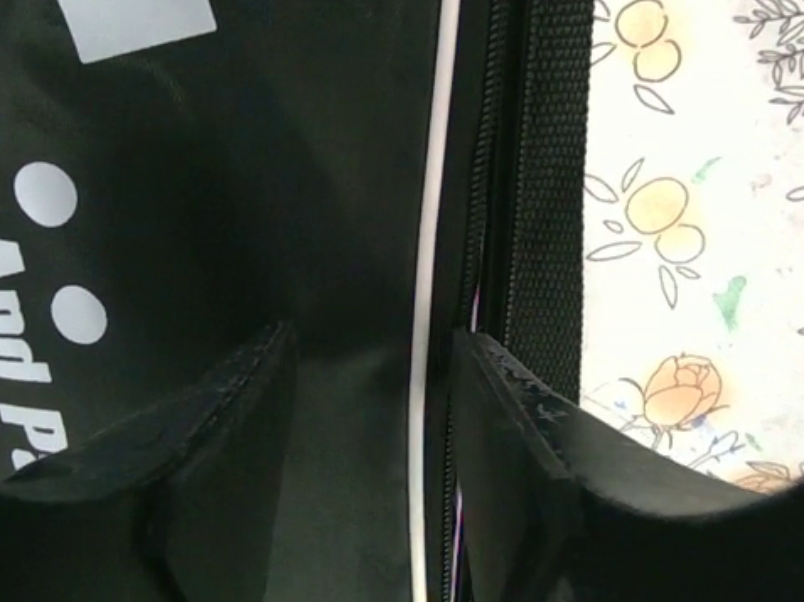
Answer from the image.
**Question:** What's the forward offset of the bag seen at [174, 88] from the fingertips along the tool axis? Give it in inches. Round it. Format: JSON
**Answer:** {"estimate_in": 1}

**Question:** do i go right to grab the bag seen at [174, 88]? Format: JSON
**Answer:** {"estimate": false}

